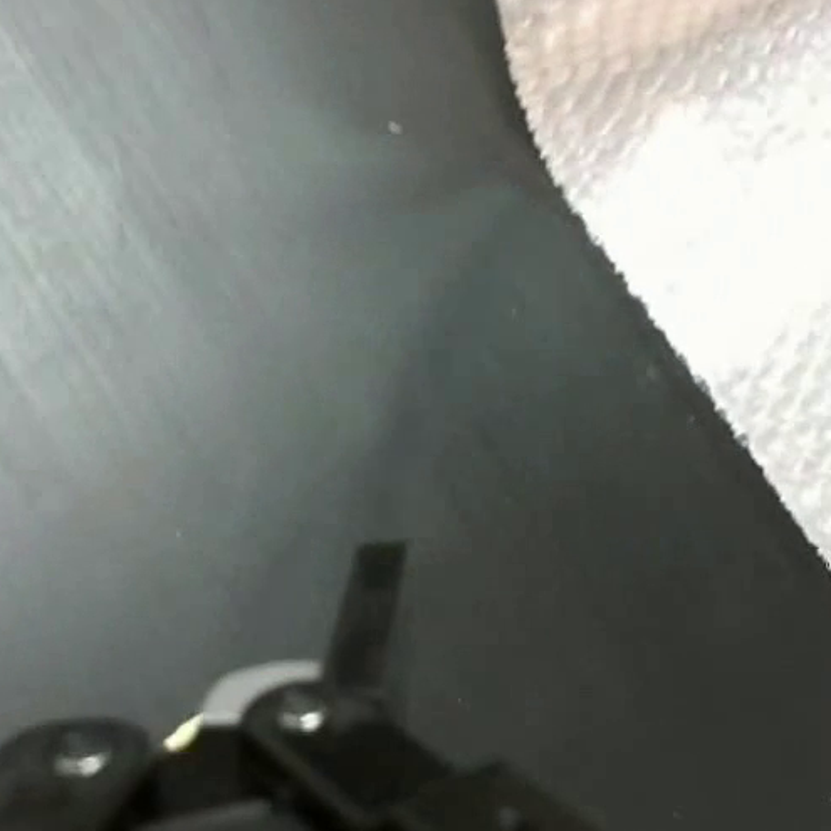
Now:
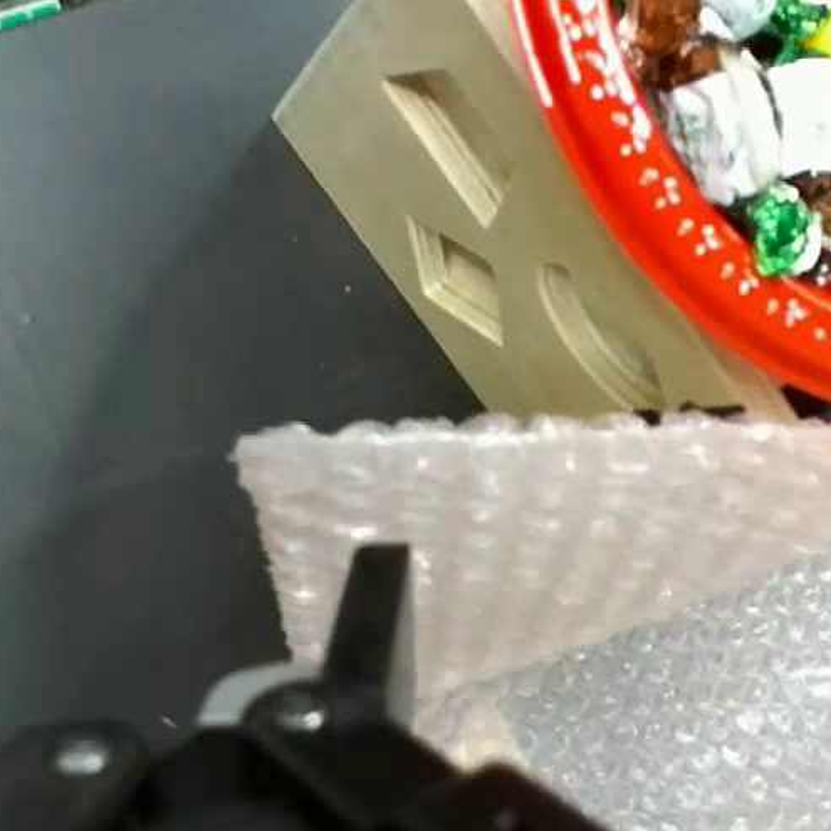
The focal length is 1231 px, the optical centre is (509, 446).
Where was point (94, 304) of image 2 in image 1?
out of view
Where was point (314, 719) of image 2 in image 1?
on the gripper
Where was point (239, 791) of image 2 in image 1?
on the gripper
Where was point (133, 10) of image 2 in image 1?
out of view
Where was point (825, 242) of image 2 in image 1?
out of view
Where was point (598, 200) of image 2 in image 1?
out of view
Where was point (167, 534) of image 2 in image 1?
out of view
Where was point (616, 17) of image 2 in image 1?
out of view
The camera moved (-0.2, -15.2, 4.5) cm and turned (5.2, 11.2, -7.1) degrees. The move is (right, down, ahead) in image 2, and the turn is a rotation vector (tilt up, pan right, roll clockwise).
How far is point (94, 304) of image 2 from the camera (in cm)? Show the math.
Match in image 1: out of view, so can't triangulate
Depth by eye ≈ 35.2 cm
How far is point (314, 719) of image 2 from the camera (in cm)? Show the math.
Match in image 1: it moves with the camera, so can't triangulate
Depth by eye ≈ 11.4 cm
